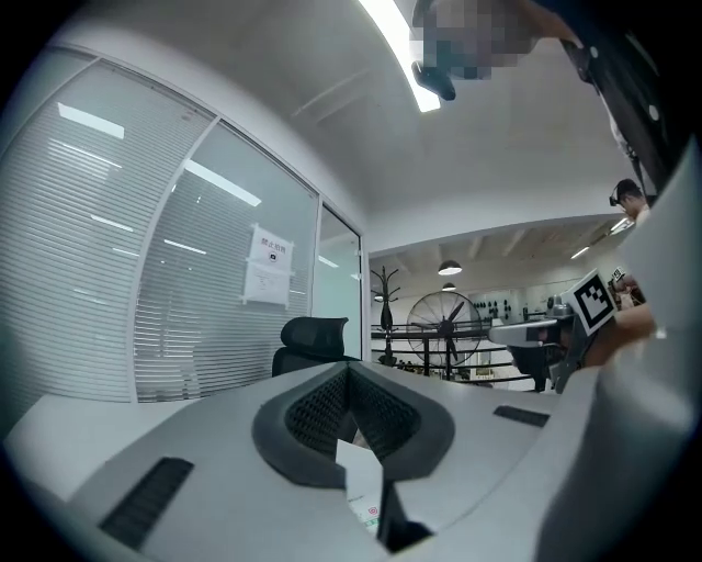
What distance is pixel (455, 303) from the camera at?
1.48 m.

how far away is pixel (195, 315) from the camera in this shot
0.60 m.

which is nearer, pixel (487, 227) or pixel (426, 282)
Pixel (487, 227).

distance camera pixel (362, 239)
2.26 m.

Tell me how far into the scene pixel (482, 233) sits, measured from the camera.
1.66 m.

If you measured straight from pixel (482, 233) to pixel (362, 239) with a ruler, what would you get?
1.56 m.

